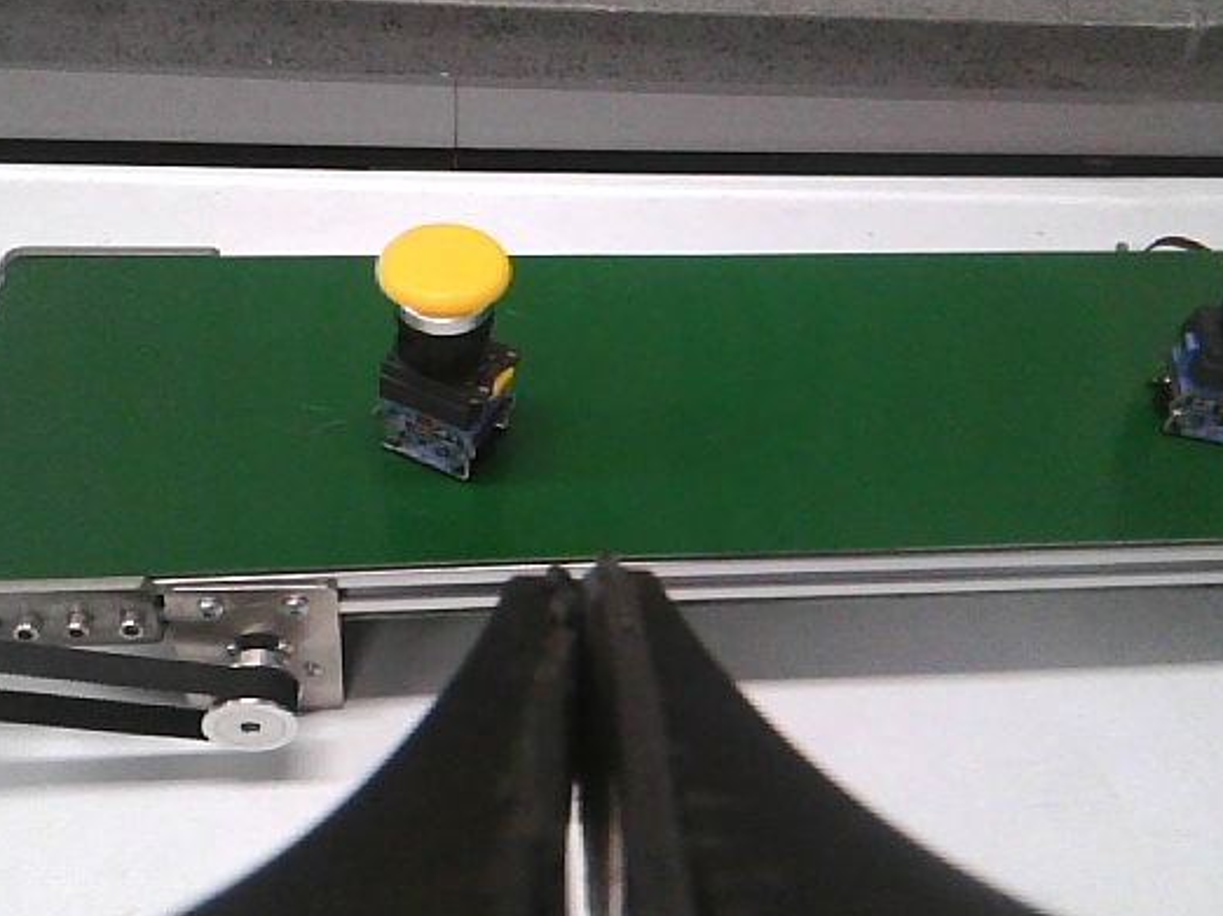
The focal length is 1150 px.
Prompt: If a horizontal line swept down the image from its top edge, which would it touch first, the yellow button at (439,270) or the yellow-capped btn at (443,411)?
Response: The yellow button.

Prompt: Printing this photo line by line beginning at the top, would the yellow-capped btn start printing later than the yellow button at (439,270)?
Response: Yes.

